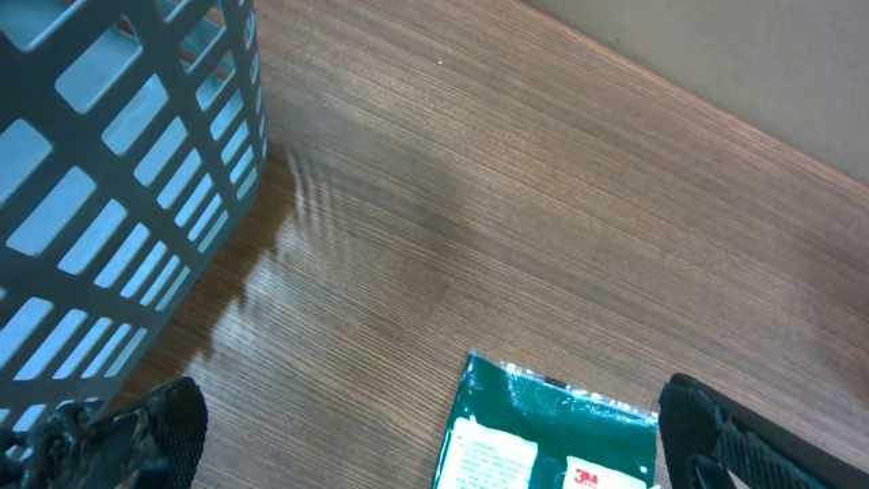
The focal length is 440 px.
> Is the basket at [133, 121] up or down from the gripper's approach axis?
up
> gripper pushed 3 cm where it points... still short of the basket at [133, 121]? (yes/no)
yes
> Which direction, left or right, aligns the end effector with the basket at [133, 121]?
left
